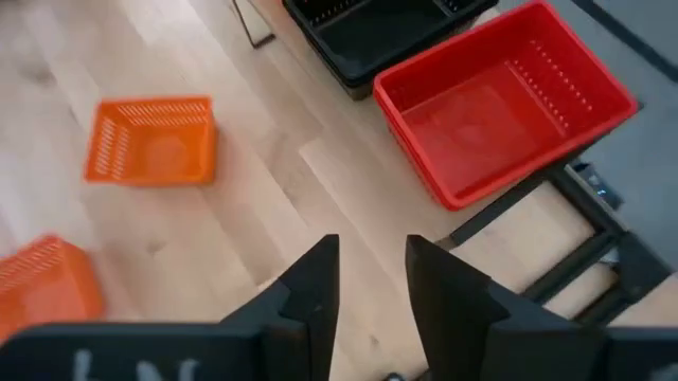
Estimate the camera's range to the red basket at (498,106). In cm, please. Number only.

31.2

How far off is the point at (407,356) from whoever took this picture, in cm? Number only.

40.8

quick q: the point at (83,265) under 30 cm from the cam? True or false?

false

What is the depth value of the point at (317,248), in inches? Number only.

3.5

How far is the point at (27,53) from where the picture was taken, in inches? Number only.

21.5

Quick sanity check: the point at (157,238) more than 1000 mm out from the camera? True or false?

false

